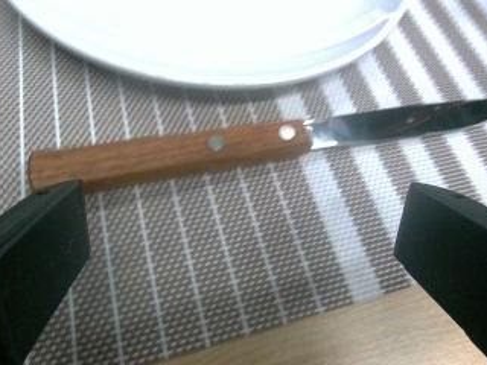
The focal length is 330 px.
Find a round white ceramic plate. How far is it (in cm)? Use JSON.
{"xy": [219, 43], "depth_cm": 14.6}
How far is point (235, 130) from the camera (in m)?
0.118
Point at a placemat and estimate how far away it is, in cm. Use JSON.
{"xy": [244, 248], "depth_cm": 11.2}
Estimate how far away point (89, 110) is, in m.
0.128
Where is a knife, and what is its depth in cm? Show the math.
Pixel: (111, 165)
Endpoints: (265, 123), (270, 160)
Span in the image = √((270 − 265)² + (160 − 123)²) = 37 px
True span ≈ 1.3 cm
Distance = focal length × true span ÷ span in the image = 330 × 1.3 ÷ 37 = 11.6 cm
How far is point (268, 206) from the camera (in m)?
0.119
